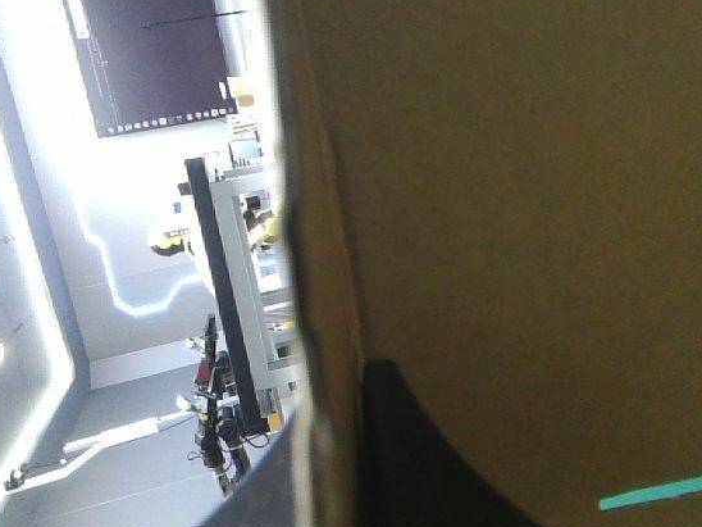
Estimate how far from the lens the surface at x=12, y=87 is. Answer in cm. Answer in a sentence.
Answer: The surface at x=12, y=87 appears at a camera distance of 544.8 cm.
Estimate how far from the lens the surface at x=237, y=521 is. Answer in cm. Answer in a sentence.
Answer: The surface at x=237, y=521 appears at a camera distance of 7.1 cm.
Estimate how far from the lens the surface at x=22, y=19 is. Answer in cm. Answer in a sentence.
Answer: The surface at x=22, y=19 appears at a camera distance of 529.8 cm.
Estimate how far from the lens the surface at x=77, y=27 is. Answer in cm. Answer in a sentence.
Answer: The surface at x=77, y=27 appears at a camera distance of 531.8 cm.
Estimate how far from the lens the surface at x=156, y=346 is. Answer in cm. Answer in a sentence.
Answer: The surface at x=156, y=346 appears at a camera distance of 638.2 cm.
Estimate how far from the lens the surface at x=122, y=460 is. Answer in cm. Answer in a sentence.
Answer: The surface at x=122, y=460 appears at a camera distance of 528.8 cm.
